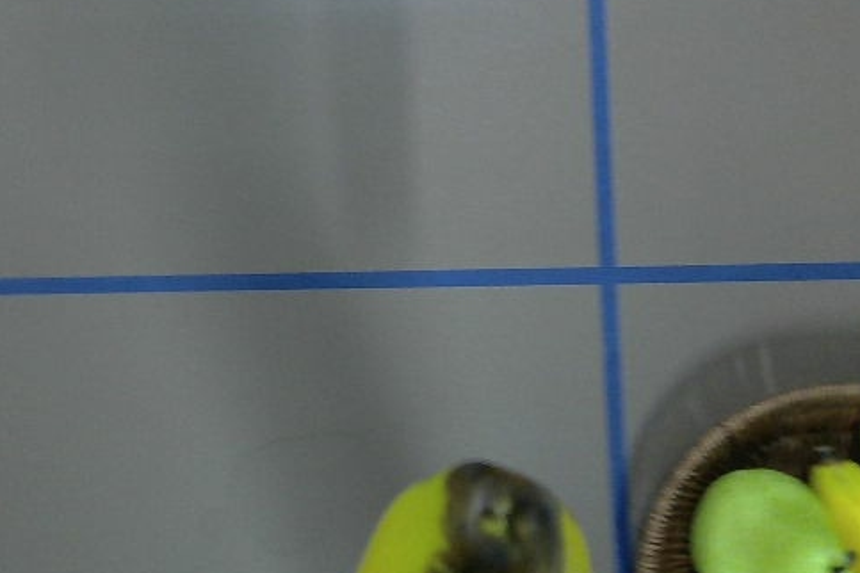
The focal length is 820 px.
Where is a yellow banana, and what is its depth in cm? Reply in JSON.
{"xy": [474, 548], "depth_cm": 17.4}
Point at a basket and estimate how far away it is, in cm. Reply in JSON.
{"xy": [782, 431], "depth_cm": 45.0}
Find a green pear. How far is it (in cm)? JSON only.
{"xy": [770, 556], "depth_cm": 41.9}
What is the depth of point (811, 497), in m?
0.429
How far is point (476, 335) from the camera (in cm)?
49.2
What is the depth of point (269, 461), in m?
0.507
